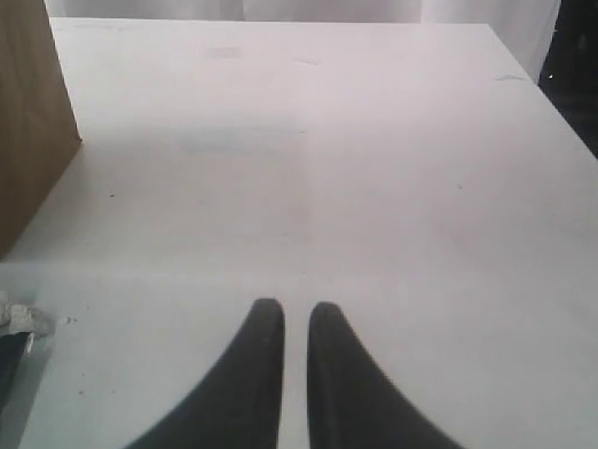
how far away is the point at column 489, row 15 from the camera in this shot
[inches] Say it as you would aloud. Thirty inches.
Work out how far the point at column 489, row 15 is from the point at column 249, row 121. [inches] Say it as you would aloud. Eighteen inches.
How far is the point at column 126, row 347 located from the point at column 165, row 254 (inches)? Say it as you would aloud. Three inches.
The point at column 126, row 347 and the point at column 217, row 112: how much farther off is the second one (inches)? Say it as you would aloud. Eight inches.
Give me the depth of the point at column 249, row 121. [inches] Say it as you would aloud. Twenty inches.
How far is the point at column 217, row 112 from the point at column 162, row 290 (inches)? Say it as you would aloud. Nine inches.
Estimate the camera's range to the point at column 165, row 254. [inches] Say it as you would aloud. Fourteen inches.
